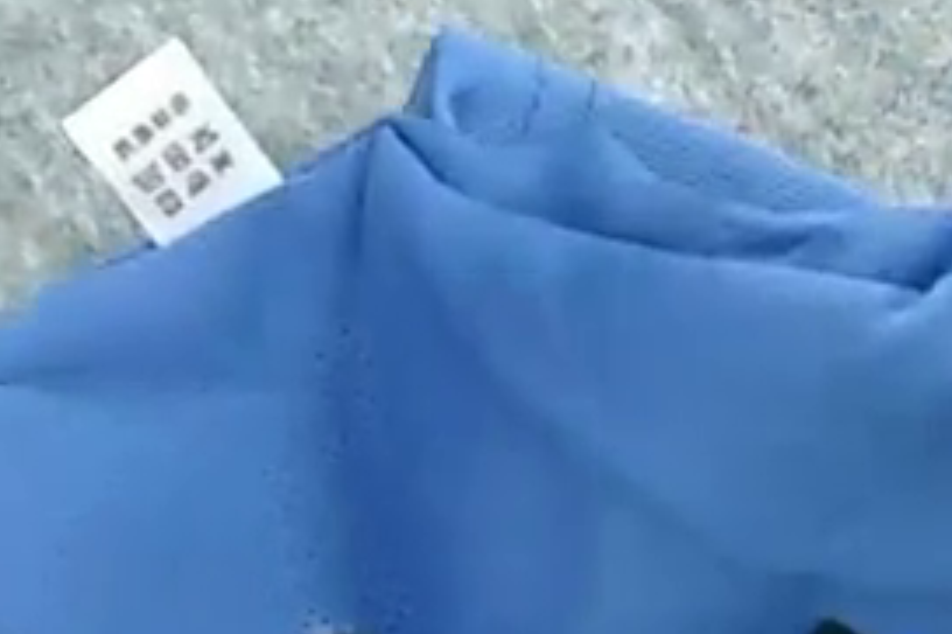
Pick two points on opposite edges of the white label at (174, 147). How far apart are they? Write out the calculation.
Physical size ≈ 1.5 cm
Endpoints: (117, 191), (229, 107)
Size in the image = √((229 - 117)² + (191 - 107)²) = 140 px
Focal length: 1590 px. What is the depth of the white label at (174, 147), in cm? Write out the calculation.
Depth = focal length · physical size / size in the image = 1590 · 1.5 / 140 = 17.0 cm
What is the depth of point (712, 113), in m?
0.18
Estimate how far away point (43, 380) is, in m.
0.15
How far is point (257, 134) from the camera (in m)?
0.17
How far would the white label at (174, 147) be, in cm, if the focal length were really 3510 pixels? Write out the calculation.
Depth = focal length · physical size / size in the image = 3510 · 1.5 / 140 = 37.6 cm
